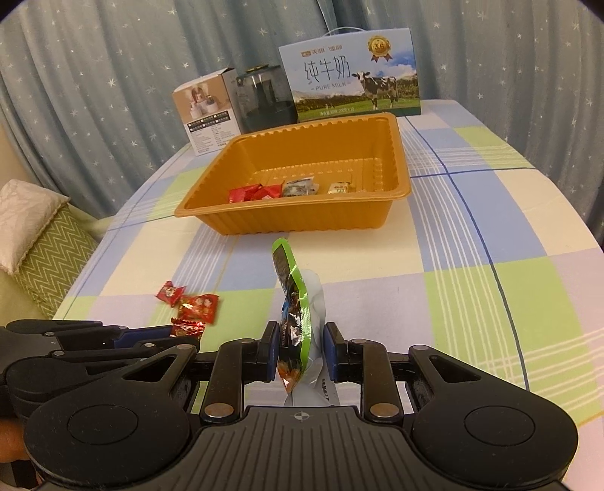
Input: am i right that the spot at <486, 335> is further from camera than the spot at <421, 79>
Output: no
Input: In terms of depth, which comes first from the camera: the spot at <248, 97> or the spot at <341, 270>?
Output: the spot at <341, 270>
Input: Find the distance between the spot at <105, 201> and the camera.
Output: ~109.1 cm
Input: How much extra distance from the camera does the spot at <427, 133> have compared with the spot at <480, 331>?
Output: ~25.8 cm
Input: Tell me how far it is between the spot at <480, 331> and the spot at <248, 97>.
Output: ~60.1 cm
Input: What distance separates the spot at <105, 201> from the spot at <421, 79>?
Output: ~137.6 cm
